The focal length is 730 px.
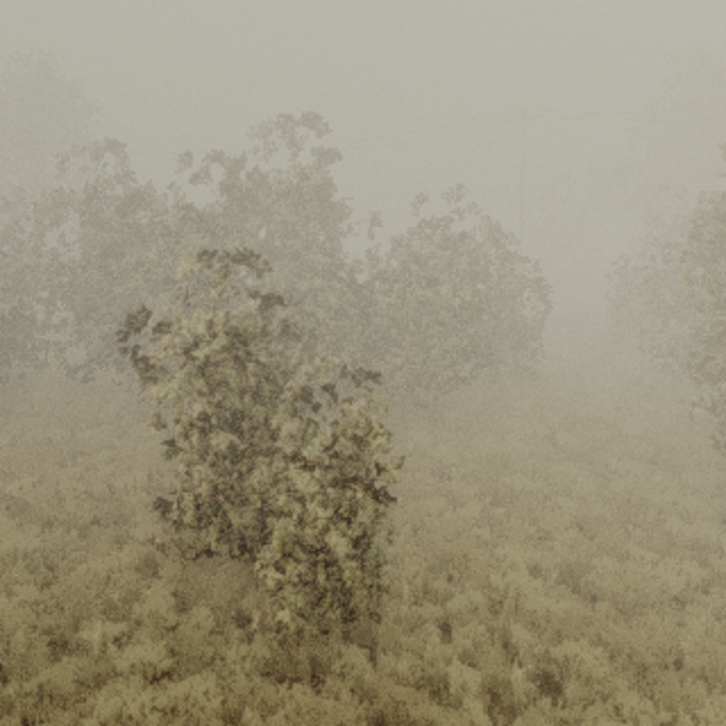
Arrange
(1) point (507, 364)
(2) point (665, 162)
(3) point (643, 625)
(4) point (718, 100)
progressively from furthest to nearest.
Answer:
(2) point (665, 162), (4) point (718, 100), (1) point (507, 364), (3) point (643, 625)

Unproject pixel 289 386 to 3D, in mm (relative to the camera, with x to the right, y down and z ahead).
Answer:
(-928, 250, 8953)

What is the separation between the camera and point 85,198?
18964 mm

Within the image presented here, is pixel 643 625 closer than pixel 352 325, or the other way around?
pixel 643 625

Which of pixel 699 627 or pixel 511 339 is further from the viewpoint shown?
pixel 511 339

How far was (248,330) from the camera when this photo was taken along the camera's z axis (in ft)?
30.2

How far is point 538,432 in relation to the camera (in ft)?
55.1

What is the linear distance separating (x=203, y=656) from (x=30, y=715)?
180cm

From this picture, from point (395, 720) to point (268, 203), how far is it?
515 inches

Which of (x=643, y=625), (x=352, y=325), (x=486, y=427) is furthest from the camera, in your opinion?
(x=352, y=325)

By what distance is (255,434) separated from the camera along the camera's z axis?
933 centimetres

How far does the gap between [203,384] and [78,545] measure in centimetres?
426

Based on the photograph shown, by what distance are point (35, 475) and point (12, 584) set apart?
142 inches

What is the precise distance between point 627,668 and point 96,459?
10258 mm

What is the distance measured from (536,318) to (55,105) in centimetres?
2992

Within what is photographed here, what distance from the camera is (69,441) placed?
15.0 m

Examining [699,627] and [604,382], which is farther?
[604,382]

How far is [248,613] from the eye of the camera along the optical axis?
9.11m

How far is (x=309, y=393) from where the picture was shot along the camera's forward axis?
30.1ft

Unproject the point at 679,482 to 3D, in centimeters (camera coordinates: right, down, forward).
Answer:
(543, 197, 1323)

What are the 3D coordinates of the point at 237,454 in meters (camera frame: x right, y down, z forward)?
(-1.56, 1.08, 8.98)
